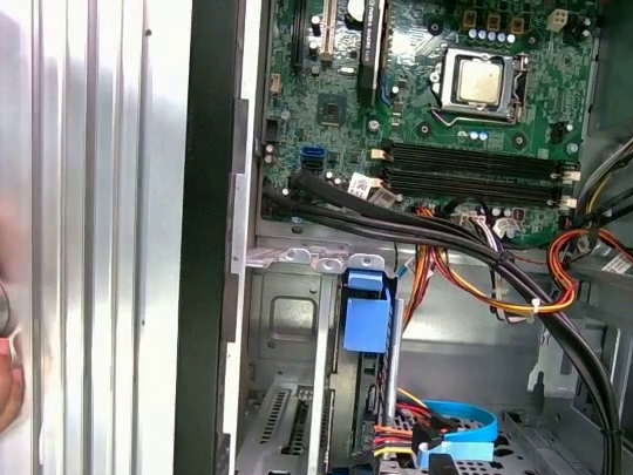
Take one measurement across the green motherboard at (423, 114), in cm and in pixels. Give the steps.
Actual size ≈ 24.6 cm
Opposite edges: (266, 106), (582, 123)
Apparent size = √((582 - 266)² + (123 - 106)²) = 316 px
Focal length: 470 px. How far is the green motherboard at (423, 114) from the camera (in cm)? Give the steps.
Distance from the camera = focal length · actual size / apparent size = 470 · 24.6 / 316 = 36.6 cm
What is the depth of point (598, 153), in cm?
37.7
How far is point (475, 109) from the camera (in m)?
0.353
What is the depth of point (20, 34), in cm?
34.2
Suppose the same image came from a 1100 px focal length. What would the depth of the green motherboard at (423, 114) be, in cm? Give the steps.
Distance from the camera = focal length · actual size / apparent size = 1100 · 24.6 / 316 = 85.6 cm
